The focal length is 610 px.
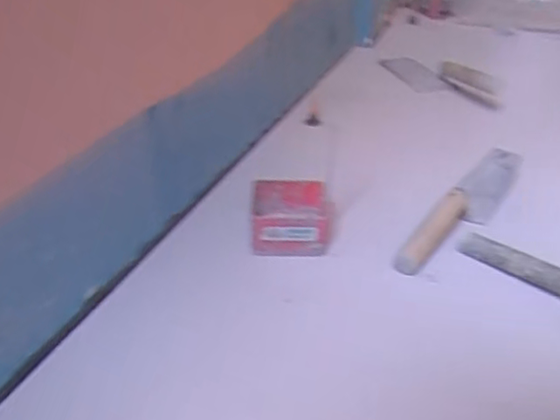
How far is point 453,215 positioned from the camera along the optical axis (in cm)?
82.9

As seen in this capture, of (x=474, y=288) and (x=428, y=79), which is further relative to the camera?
(x=428, y=79)

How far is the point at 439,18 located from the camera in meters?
1.716

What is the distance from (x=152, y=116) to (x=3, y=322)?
27.8 centimetres

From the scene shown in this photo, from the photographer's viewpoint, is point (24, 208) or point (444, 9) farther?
point (444, 9)

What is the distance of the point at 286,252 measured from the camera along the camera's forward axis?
2.527ft

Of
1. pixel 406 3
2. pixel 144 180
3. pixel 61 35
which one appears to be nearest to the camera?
pixel 144 180

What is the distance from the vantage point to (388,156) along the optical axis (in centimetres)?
117.4

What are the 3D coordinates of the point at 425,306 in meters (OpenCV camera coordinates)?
(0.173, 0.114, 0.724)

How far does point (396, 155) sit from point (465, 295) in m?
0.497

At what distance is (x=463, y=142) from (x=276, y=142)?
0.399 m

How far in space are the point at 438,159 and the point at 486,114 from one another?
0.144 meters

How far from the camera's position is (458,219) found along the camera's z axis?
2.769ft

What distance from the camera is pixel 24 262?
1.796 feet

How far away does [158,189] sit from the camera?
770 mm

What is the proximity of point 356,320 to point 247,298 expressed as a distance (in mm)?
131

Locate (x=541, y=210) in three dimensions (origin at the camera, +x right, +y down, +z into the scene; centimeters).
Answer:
(39.1, 0.0, 91.3)

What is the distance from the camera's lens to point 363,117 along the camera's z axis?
3.899ft

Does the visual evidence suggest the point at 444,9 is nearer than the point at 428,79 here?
No

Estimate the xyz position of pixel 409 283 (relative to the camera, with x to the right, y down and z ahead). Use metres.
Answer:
(0.157, 0.089, 0.740)

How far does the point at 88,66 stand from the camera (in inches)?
63.60

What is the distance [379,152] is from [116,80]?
84.2 cm

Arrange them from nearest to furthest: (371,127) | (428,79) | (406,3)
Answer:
(371,127) → (428,79) → (406,3)
